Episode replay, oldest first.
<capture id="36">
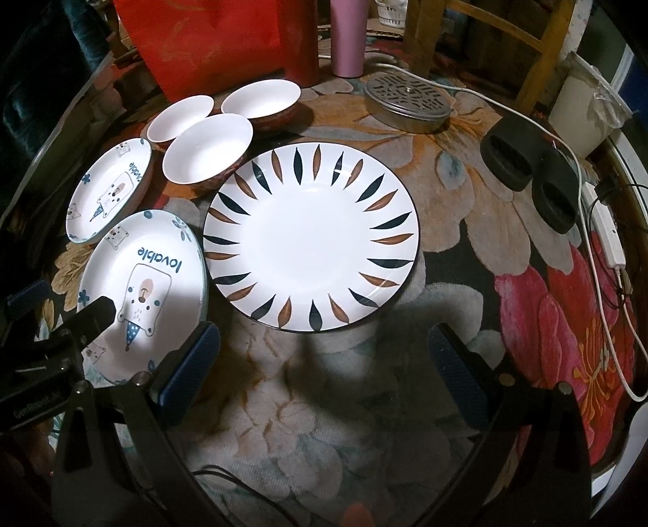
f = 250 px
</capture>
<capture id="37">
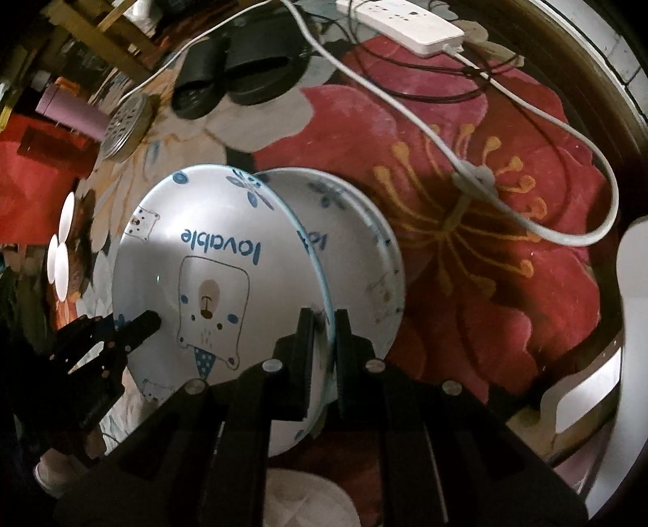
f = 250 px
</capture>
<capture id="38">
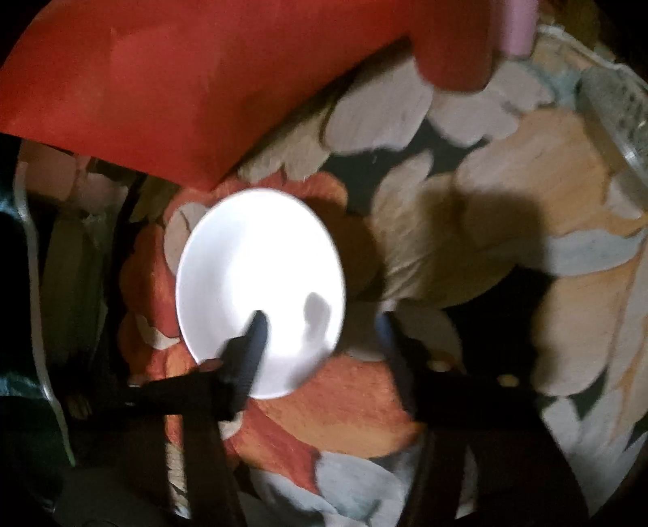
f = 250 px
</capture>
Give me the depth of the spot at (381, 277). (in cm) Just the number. 14.4
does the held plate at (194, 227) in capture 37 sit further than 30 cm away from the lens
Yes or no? No
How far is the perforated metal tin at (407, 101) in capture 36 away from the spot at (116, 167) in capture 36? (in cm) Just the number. 46.7
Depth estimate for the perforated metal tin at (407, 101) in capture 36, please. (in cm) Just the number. 28.6
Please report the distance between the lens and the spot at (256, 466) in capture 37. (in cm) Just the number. 4.0
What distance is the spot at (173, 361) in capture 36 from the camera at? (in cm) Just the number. 7.5
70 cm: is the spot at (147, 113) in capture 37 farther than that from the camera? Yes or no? No
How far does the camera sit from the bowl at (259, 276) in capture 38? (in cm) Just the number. 15.5
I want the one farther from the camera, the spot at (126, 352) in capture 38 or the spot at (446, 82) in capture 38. spot at (126, 352) in capture 38
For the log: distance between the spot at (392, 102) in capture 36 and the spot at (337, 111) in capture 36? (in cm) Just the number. 8.6
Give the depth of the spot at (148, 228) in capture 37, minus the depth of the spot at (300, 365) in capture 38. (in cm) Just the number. 4.2
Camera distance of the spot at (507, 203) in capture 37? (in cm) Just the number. 17.9
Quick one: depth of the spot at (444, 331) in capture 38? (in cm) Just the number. 12.4
